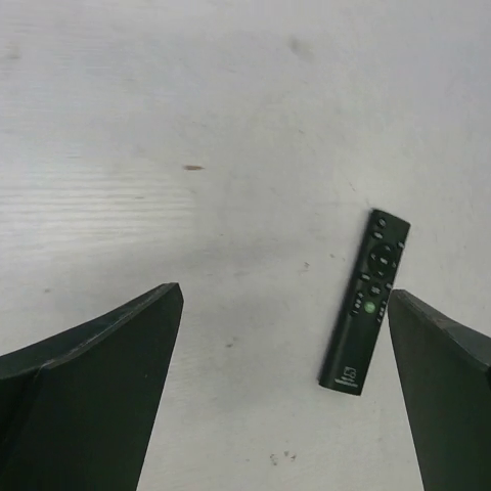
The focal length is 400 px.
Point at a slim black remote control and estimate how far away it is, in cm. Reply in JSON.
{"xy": [354, 338], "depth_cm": 32.1}
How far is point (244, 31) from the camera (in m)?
0.300
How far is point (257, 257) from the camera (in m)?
0.307
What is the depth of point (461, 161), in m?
0.382
